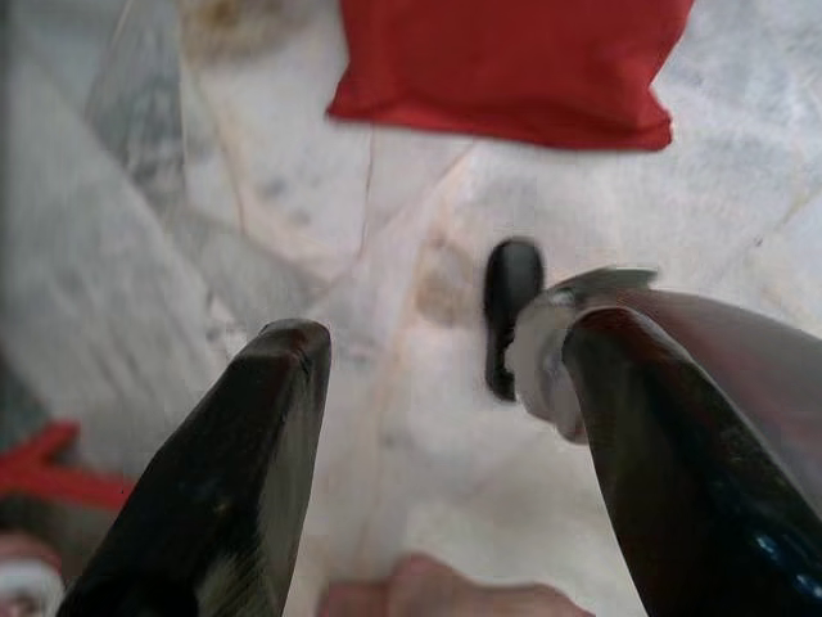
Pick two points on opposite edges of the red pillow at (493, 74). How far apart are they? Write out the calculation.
Actual span: about 32.4 cm
Edges: (344, 74), (654, 74)
Span in pixels = 654 - 344 = 310 px
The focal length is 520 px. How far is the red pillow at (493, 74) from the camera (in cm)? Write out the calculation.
Depth = focal length * actual span / span in pixels = 520 * 32.4 / 310 = 54.3 cm
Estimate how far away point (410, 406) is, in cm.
65.4
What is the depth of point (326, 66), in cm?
63.0
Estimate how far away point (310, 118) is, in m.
0.636
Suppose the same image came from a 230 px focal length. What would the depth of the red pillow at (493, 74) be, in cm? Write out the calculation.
Depth = focal length * actual span / span in pixels = 230 * 32.4 / 310 = 24.0 cm
